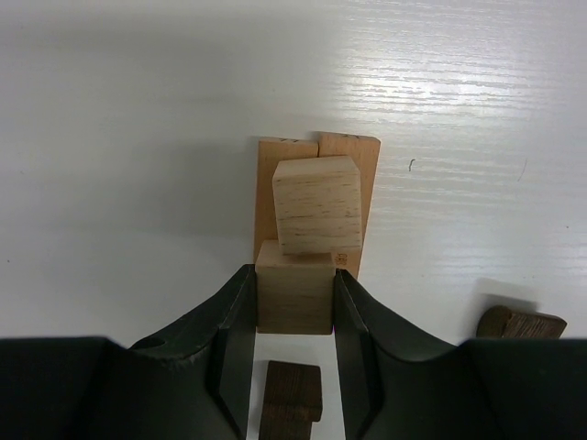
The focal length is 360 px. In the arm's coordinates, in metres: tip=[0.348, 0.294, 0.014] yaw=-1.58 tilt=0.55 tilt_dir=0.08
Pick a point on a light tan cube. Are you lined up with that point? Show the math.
Light tan cube: pixel (293, 301)
Going straight down, the gripper lands at: (293, 276)
Offset right in the image ≈ 0.001 m
Offset up in the image ≈ -0.003 m
Image right, in the arm's axes = (cos(yaw), sin(yaw)) = (cos(-1.58), sin(-1.58)) = (-0.009, -1.000)
Image up, in the arm's axes = (-sin(yaw), cos(yaw)) = (1.000, -0.009)
Move = offset right × image right + offset up × image up = 0.001 × (-0.009, -1.000) + (-0.003) × (1.000, -0.009) = (-0.003, -0.001) m
Goal = tip + move = (0.348, 0.294) + (-0.003, -0.001) = (0.345, 0.293) m
Length of the move = √((-0.003)² + (-0.001)²) = 0.003 m
Lined up (within 0.02 m)? 0.003 < 0.02, so yes
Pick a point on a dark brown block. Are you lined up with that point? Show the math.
Dark brown block: pixel (292, 397)
Going straight down, the gripper lands at: (293, 276)
Offset right in the image ≈ -0.001 m
Offset up in the image ≈ -0.072 m
Image right, in the arm's axes = (cos(yaw), sin(yaw)) = (cos(-1.58), sin(-1.58)) = (-0.009, -1.000)
Image up, in the arm's axes = (-sin(yaw), cos(yaw)) = (1.000, -0.009)
Move = offset right × image right + offset up × image up = -0.001 × (-0.009, -1.000) + (-0.072) × (1.000, -0.009) = (-0.072, 0.002) m
Goal = tip + move = (0.348, 0.294) + (-0.072, 0.002) = (0.276, 0.296) m
Length of the move = √((-0.072)² + 0.002²) = 0.072 m
Lined up (within 0.02 m)? 0.072 ≥ 0.02, so no
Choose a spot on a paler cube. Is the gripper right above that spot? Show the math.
Paler cube: pixel (316, 204)
Going straight down, the gripper lands at: (293, 276)
Offset right in the image ≈ 0.010 m
Offset up in the image ≈ 0.034 m
Image right, in the arm's axes = (cos(yaw), sin(yaw)) = (cos(-1.58), sin(-1.58)) = (-0.009, -1.000)
Image up, in the arm's axes = (-sin(yaw), cos(yaw)) = (1.000, -0.009)
Move = offset right × image right + offset up × image up = 0.010 × (-0.009, -1.000) + 0.034 × (1.000, -0.009) = (0.034, -0.010) m
Goal = tip + move = (0.348, 0.294) + (0.034, -0.010) = (0.382, 0.284) m
Length of the move = √(0.034² + (-0.010)²) = 0.035 m
Lined up (within 0.02 m)? 0.035 ≥ 0.02, so no
